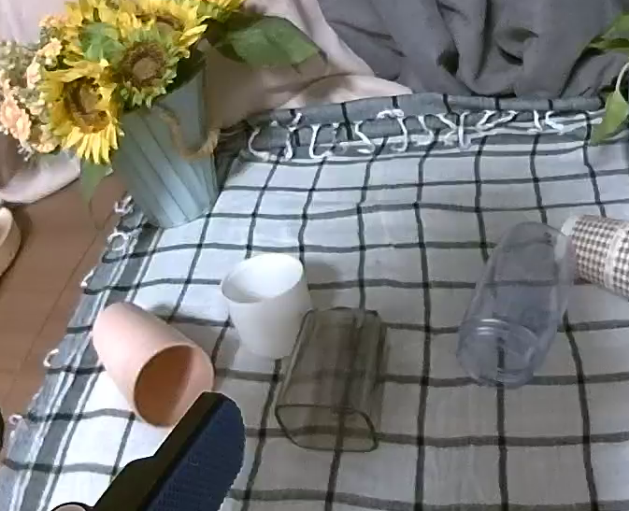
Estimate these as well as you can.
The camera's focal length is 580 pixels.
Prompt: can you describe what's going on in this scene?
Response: several cups and containers are spread out on a plaid cloth with a fringed edge, some upright and some on their sides. a bucket of yellow and peach flowers stands at the back left, with draped fabric behind it. part of a dark gripper reaches in from the bottom.

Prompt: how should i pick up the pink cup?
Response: grip it gently around its sides, since it's lying down and could roll if you nudge it.

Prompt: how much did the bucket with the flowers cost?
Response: i can't tell what it cost from a photo.

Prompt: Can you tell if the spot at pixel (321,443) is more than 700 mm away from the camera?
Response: No.

